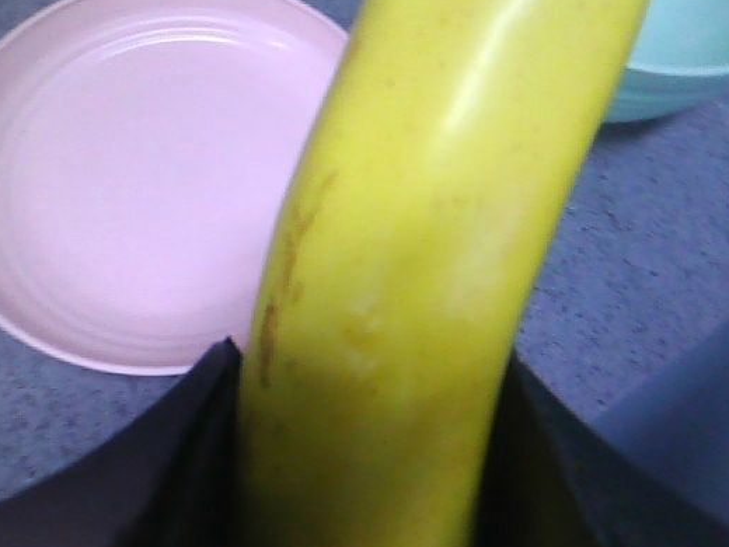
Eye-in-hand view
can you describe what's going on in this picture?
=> a yellow banana with some brown marks is right up close to the camera, between the dark fingers of a gripper. behind it there's an empty pink plate on a speckled blue-grey surface. part of a teal dish shows at the top right, and there's a plain blue area in the bottom right corner.
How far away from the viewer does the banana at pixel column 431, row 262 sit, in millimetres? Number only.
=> 86
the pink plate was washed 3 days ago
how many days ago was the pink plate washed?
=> it was washed 3 days ago.
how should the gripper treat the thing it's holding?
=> hold it gently, since a banana bruises easily if squeezed too hard.
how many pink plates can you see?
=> there's one pink plate.
